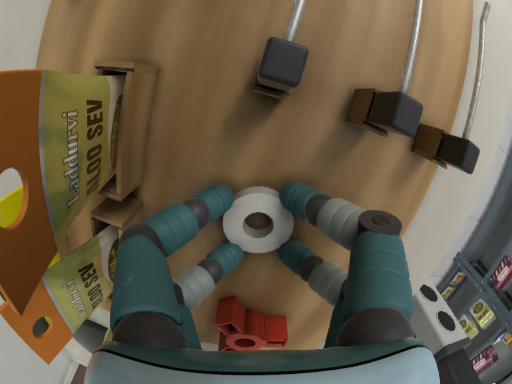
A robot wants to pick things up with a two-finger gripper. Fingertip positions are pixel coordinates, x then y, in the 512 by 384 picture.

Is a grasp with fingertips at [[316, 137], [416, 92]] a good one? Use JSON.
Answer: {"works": false, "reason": "blocked"}

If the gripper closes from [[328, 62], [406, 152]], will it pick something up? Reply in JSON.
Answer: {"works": true}

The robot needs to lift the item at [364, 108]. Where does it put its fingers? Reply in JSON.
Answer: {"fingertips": [[317, 77], [412, 142]]}

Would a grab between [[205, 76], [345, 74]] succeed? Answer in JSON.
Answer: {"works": true}

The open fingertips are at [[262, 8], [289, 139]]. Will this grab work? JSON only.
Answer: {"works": false, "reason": "blocked"}

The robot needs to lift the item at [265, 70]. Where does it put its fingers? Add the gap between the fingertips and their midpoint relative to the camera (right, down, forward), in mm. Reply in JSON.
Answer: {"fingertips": [[235, 65], [316, 81]], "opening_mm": 37, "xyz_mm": [9, -53, 88]}

